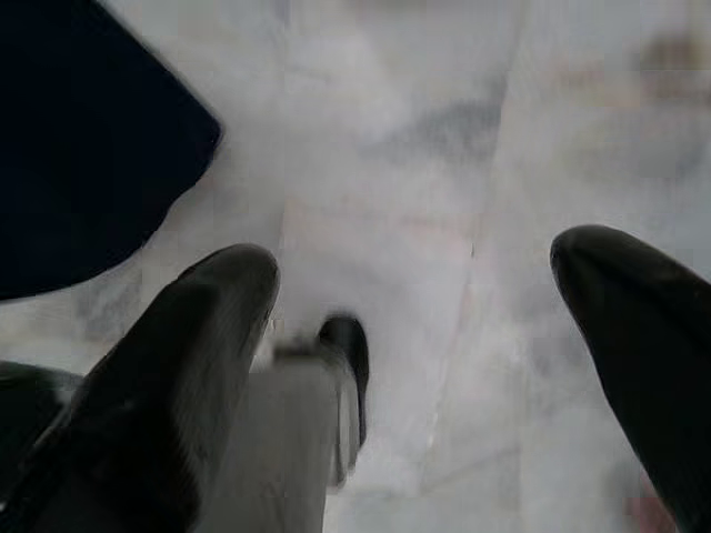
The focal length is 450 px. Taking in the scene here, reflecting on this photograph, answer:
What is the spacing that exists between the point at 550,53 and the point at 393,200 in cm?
28.9

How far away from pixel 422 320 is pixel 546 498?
314 mm

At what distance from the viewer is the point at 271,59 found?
636mm

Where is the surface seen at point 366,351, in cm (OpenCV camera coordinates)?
(1.3, 12.9, 63.5)

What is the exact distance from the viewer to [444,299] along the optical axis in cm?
63.7

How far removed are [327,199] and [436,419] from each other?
354mm

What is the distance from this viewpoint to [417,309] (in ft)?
2.103

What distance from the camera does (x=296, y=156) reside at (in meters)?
0.641

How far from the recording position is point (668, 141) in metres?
0.606

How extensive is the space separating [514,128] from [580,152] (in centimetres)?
9.6

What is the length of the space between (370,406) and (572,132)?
47.8 centimetres

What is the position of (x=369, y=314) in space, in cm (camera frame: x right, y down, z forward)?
(1.8, 7.9, 64.7)

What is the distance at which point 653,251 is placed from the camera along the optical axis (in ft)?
0.268

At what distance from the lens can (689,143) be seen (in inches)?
23.81

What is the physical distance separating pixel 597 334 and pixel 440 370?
577 millimetres

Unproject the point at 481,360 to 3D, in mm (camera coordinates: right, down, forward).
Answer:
(178, 143, 638)

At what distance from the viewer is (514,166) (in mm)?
620

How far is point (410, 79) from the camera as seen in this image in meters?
0.620
